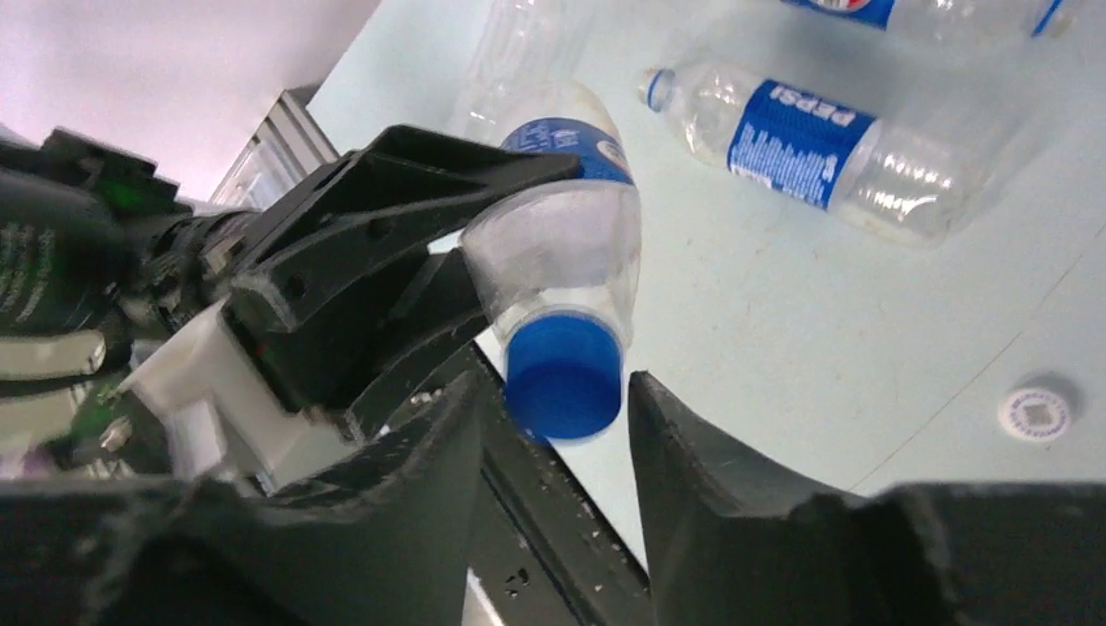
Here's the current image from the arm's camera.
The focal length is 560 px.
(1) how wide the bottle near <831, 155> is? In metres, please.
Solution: approximately 0.061 metres
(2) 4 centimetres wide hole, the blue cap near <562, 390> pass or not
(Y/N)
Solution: Y
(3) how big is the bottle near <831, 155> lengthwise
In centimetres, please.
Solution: approximately 22.4 centimetres
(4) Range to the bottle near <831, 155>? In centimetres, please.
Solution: approximately 33.7 centimetres
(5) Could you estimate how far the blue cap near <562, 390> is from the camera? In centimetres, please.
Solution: approximately 13.2 centimetres
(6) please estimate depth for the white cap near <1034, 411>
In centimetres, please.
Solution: approximately 31.1 centimetres
